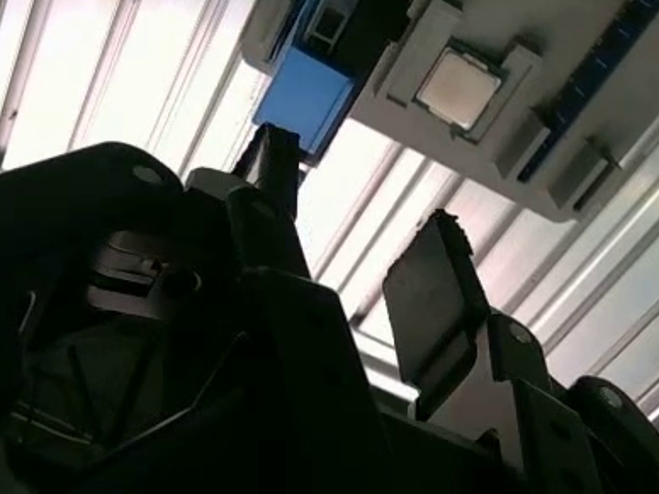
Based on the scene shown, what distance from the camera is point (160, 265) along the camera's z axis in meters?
0.101

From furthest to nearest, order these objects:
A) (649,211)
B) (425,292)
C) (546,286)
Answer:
(546,286) > (649,211) > (425,292)

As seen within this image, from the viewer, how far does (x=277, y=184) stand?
0.427 ft

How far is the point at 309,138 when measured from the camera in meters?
0.204

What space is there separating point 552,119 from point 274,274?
285 millimetres

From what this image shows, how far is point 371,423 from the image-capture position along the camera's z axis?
7.7 cm

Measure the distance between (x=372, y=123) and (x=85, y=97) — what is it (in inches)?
6.24

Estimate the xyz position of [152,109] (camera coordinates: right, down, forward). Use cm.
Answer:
(-9.8, -7.6, 36.9)

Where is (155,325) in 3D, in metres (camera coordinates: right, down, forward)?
(-0.028, 0.012, 0.106)

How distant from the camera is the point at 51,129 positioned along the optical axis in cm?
37.7

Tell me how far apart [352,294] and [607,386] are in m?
0.314

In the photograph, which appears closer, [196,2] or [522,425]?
[522,425]

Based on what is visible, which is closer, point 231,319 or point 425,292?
point 231,319

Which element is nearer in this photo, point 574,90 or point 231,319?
point 231,319

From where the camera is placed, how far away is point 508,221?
40.1 cm

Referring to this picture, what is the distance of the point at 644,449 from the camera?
0.350ft

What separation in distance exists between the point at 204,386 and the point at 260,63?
27.5 cm

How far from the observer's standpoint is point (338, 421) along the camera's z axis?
75mm

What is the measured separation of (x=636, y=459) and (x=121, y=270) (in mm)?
85

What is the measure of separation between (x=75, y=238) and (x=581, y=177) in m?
0.316

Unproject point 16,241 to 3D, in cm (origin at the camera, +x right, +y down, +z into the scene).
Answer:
(-3.8, -0.1, 8.1)

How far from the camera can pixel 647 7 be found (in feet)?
1.027

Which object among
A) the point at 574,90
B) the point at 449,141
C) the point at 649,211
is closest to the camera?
the point at 574,90
